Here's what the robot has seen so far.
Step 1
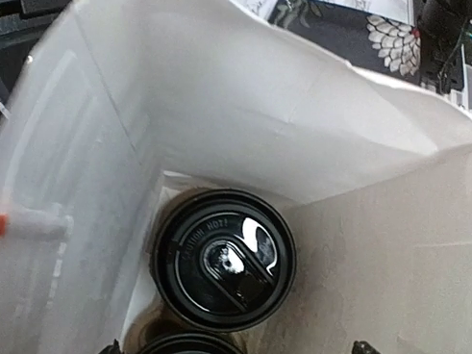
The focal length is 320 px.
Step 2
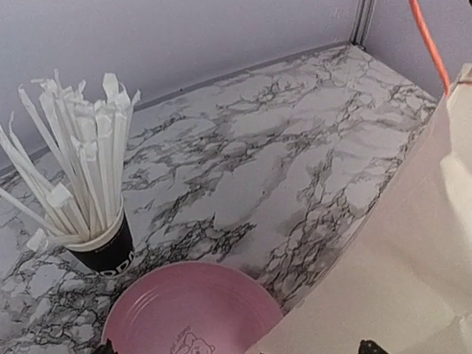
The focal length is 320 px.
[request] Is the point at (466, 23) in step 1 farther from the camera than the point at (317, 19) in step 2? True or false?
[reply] False.
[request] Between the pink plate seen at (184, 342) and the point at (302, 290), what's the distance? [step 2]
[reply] 0.149 m.
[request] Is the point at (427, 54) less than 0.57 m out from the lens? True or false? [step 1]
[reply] True.
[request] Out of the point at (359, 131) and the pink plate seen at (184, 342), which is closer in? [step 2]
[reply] The pink plate seen at (184, 342).
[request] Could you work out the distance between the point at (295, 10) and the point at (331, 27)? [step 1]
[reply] 0.051 m.
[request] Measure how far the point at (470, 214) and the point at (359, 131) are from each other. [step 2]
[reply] 0.493 m.
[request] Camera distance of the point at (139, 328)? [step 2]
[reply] 0.322 m.
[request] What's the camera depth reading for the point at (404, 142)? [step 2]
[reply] 0.543 m.
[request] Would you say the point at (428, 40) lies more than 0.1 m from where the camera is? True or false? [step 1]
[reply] True.
